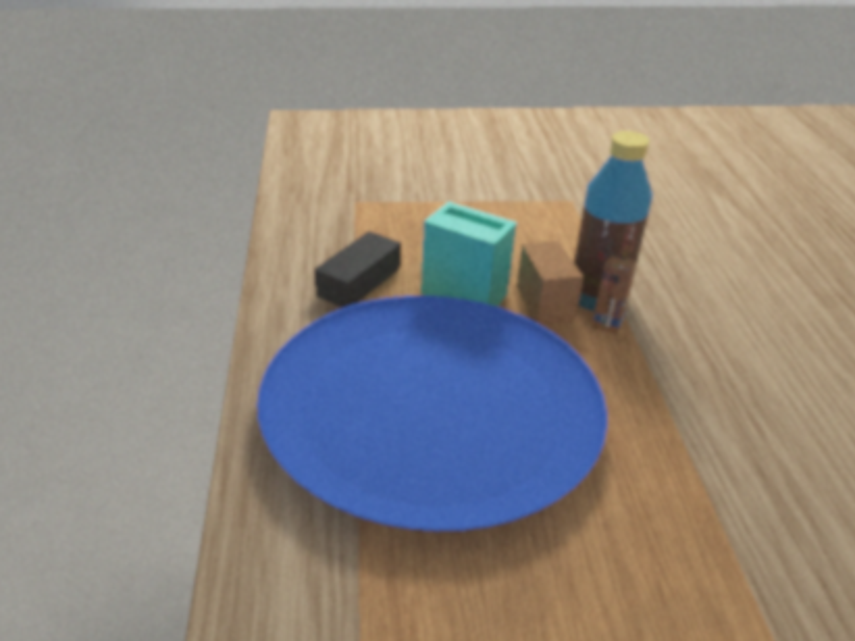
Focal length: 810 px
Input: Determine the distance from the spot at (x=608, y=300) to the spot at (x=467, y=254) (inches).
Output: 5.1
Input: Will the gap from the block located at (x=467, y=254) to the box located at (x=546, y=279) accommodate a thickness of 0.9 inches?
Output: No
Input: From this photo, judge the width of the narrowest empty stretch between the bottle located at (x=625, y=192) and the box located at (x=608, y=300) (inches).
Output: 0.3
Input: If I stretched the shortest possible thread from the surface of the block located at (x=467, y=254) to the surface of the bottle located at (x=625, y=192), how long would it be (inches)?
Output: 2.3
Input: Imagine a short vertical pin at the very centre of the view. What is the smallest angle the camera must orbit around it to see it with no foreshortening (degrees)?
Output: 36
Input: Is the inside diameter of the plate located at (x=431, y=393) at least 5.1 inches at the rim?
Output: Yes
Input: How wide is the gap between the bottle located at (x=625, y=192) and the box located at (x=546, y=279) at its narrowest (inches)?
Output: 0.4
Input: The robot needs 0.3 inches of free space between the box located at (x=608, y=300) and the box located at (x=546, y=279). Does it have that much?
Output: Yes
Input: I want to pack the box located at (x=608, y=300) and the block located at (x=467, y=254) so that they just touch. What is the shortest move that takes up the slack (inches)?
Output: 3.4
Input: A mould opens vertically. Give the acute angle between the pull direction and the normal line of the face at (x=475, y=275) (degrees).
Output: 90
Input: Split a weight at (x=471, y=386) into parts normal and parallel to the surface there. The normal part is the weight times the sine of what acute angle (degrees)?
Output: 90
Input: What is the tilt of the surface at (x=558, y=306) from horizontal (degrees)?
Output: 90
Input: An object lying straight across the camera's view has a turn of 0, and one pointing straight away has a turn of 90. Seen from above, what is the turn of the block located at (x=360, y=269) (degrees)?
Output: 58
